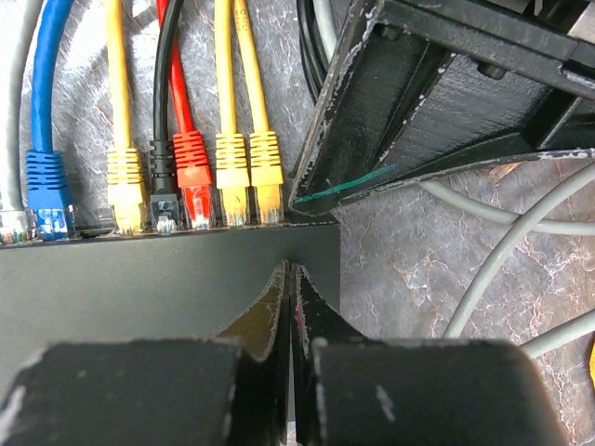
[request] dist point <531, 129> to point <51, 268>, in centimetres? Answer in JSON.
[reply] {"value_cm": 17.3}
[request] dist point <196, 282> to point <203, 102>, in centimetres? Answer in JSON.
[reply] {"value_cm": 7.5}
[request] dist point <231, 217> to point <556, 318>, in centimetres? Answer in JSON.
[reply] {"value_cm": 20.5}
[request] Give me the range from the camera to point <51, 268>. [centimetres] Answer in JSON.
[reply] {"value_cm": 13.8}
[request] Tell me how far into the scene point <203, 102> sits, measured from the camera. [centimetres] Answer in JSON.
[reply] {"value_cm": 15.3}
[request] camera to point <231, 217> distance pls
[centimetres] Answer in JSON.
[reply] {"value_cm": 15.2}
